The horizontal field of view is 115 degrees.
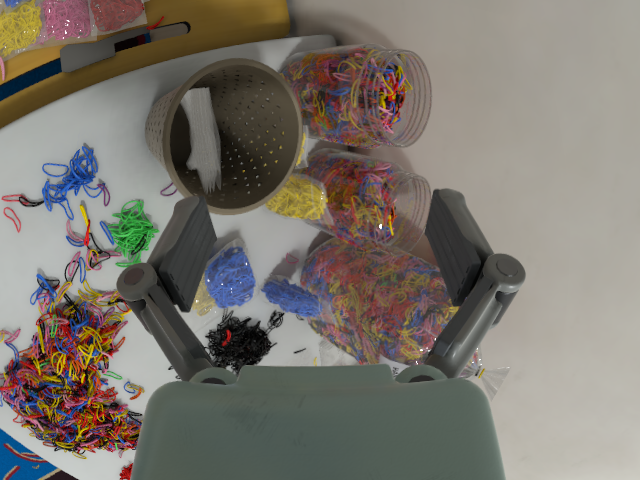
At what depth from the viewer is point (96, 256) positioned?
258 millimetres

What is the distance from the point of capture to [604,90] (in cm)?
17.6

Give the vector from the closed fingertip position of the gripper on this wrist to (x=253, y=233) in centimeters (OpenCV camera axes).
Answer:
(-8.2, 0.4, 25.3)

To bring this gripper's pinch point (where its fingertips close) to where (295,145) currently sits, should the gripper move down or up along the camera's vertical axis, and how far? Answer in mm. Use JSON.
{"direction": "up", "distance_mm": 60}

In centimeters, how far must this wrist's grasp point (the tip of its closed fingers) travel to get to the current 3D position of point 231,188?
13.6

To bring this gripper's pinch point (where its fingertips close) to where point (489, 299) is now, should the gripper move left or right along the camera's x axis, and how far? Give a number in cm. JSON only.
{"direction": "right", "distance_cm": 5.0}

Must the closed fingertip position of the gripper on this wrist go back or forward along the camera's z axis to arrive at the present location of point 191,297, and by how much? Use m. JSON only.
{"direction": "back", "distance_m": 0.023}

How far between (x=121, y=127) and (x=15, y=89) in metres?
0.393

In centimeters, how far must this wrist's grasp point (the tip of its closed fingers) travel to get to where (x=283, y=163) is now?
11.9

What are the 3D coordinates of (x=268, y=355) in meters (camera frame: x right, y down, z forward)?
(-0.084, 0.187, 0.488)

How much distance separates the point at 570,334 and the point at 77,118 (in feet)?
1.908

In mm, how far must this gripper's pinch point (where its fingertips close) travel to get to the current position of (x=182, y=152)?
219

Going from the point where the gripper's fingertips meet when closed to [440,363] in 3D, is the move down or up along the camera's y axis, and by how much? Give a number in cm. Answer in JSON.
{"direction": "down", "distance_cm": 4.5}

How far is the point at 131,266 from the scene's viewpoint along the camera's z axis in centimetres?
9.6

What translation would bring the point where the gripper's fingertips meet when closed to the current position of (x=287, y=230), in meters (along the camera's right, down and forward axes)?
(-0.043, -0.001, 0.290)

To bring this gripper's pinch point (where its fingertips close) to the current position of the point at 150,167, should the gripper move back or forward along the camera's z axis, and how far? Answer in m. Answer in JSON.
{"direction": "forward", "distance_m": 0.137}

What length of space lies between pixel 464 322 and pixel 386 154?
36.7 centimetres

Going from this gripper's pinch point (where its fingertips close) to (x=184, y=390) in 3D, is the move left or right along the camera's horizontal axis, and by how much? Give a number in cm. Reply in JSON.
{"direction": "left", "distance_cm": 2.6}

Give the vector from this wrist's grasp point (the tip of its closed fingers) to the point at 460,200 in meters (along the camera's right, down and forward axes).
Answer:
(0.057, -0.004, -0.018)

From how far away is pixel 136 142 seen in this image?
0.254 meters
